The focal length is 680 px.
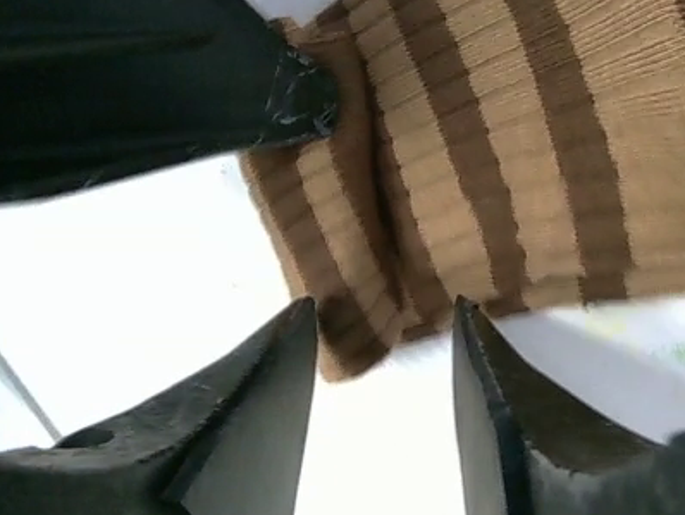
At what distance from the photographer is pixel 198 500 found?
0.073 m

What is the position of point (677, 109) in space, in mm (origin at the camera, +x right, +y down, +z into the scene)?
(57, -25, 110)

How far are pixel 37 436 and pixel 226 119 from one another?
254 mm

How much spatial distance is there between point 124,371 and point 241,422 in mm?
194

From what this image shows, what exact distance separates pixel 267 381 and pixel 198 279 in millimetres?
127

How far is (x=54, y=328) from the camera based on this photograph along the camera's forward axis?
29.9 centimetres

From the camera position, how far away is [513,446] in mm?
72

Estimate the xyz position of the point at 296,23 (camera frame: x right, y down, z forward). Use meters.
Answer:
(-0.011, -0.059, 0.171)

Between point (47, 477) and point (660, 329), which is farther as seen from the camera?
point (660, 329)

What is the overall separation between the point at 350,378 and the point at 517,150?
0.068 meters

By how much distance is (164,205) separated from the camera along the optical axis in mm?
227

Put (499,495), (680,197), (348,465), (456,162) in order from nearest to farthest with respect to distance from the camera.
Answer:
1. (499,495)
2. (680,197)
3. (456,162)
4. (348,465)

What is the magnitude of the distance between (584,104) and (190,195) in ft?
0.435

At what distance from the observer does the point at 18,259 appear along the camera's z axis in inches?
12.00

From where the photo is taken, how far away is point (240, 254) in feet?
0.680

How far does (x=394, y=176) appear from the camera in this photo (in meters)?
0.151

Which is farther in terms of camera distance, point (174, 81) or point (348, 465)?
point (348, 465)

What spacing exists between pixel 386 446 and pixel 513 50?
111mm

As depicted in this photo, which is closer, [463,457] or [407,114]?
[463,457]

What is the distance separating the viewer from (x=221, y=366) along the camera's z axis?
0.107 m

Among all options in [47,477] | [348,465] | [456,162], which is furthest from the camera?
[348,465]

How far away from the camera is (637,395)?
0.445ft

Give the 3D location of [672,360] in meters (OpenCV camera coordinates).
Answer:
(0.065, 0.021, 0.129)
